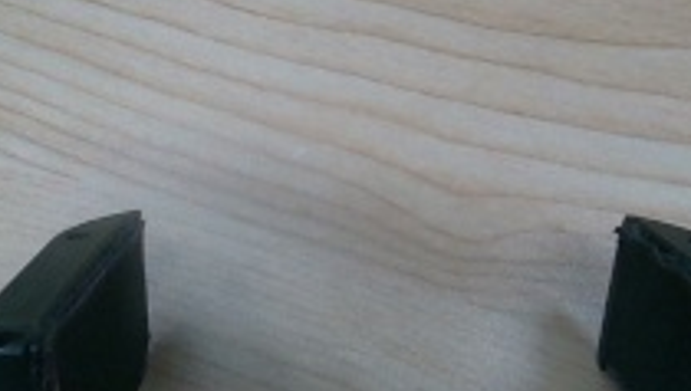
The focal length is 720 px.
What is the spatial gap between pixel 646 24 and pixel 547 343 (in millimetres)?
71

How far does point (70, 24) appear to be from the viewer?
0.138 metres

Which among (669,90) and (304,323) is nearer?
(304,323)

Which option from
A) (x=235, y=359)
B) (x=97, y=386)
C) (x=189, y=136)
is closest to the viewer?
(x=97, y=386)

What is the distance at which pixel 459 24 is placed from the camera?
0.463 ft

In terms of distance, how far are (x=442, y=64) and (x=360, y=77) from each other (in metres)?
0.016

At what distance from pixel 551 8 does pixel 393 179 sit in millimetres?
52

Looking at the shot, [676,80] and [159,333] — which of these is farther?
[676,80]

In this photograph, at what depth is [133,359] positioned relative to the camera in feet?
0.288

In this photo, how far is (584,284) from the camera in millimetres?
113

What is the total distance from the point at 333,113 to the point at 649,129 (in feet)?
0.183

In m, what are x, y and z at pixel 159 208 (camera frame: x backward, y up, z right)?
(-0.117, -0.002, -0.031)

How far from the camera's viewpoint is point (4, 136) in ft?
0.404

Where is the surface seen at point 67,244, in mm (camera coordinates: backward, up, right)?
(-81, -6, -32)

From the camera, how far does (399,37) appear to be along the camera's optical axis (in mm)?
139

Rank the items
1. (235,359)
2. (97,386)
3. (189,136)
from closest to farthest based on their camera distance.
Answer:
(97,386) → (235,359) → (189,136)

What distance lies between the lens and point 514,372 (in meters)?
0.105

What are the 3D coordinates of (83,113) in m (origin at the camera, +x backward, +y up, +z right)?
(-0.126, 0.015, -0.047)

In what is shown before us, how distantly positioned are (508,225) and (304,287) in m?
0.035

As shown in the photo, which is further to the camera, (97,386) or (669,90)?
(669,90)

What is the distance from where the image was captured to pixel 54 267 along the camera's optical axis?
0.074m

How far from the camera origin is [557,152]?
0.414 feet

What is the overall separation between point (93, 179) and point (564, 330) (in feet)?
0.262
